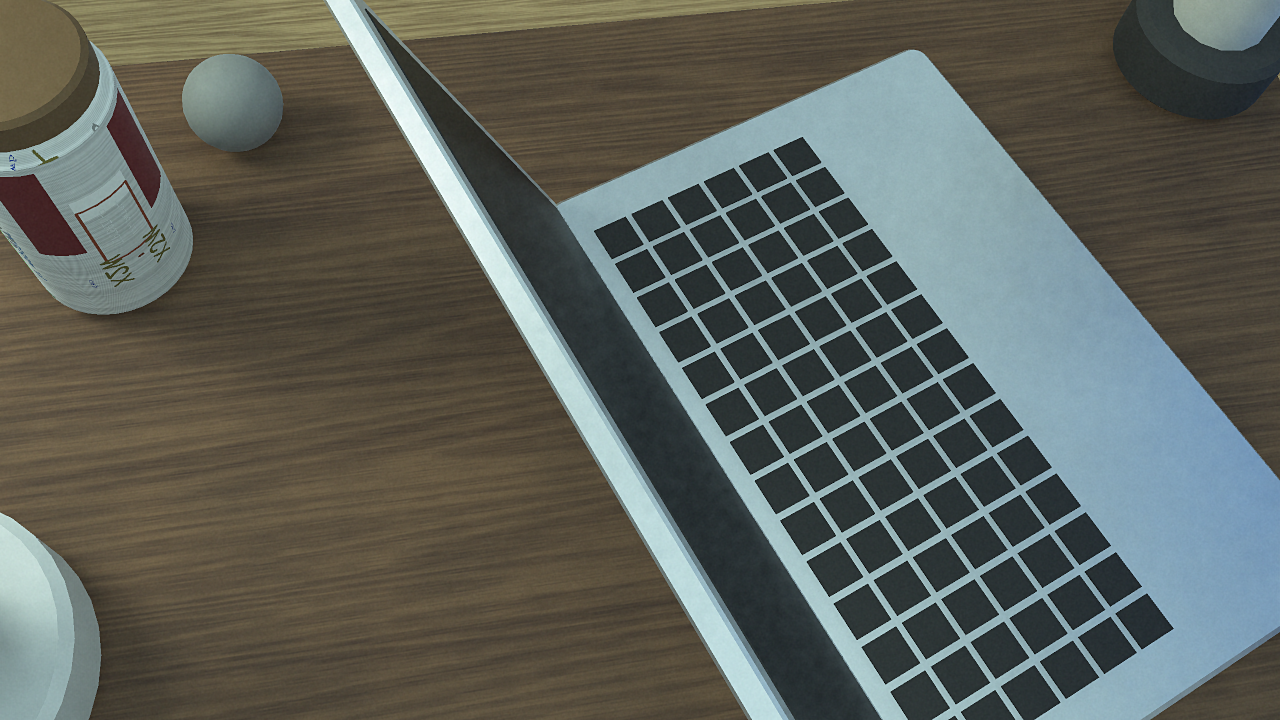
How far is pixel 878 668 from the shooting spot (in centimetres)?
44.5

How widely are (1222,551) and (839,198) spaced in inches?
8.54

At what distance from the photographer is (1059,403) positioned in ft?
1.64

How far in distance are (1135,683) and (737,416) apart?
0.598 feet

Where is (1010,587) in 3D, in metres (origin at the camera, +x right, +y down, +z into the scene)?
(0.145, 0.089, 0.462)

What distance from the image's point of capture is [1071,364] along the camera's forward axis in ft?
1.67

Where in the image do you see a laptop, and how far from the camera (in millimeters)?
(873, 406), 493 millimeters

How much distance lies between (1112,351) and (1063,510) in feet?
0.27

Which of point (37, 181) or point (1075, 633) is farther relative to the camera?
point (1075, 633)

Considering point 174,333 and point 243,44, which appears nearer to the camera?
point 174,333

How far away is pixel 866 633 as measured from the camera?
450 millimetres

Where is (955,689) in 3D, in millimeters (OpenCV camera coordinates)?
(118, 123, 443)

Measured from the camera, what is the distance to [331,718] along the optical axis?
1.433 ft

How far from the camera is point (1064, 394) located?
19.77 inches

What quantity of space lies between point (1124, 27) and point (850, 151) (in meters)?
0.16

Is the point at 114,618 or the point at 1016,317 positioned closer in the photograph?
the point at 114,618

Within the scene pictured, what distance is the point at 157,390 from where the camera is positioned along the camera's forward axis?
0.49 meters

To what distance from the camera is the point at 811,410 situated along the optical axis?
491 mm
